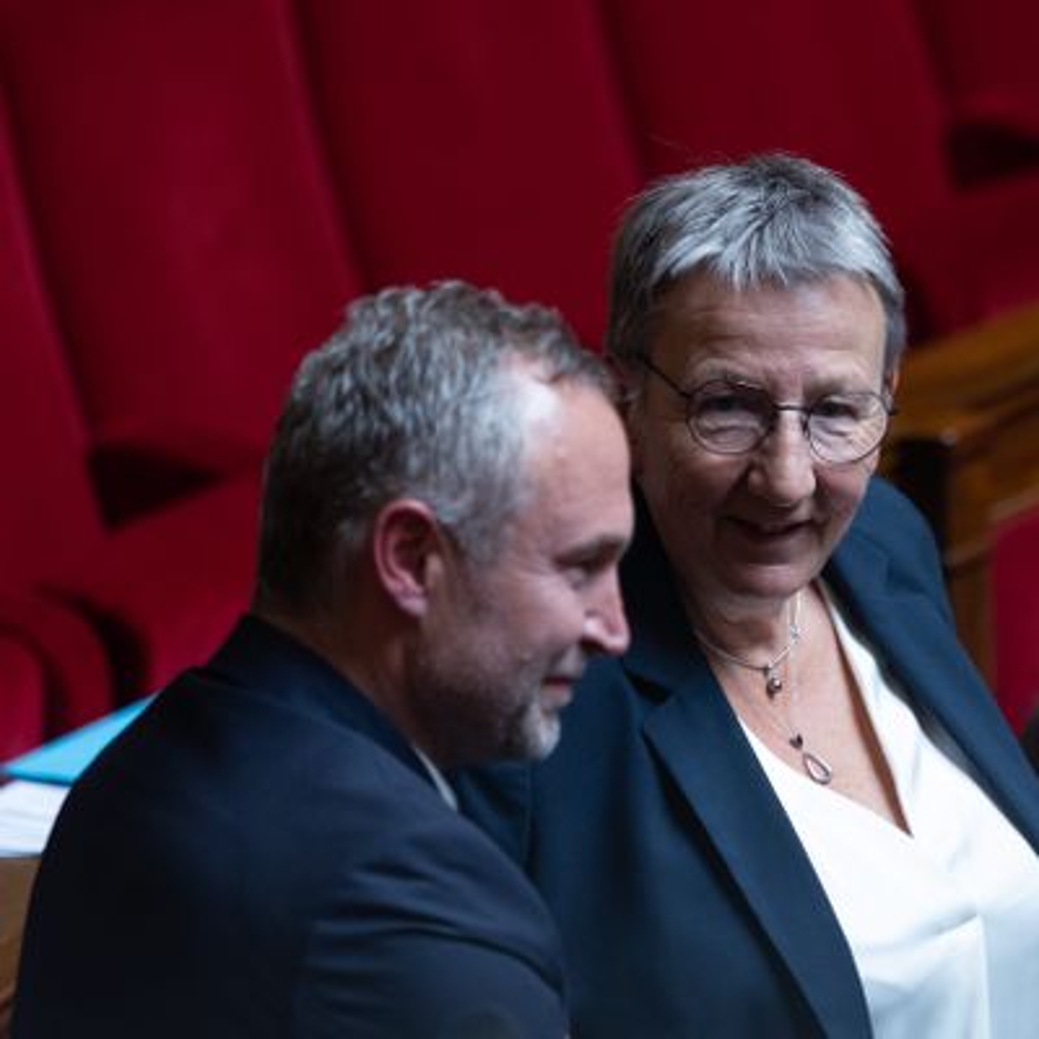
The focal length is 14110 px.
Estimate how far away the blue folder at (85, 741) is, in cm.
773.3
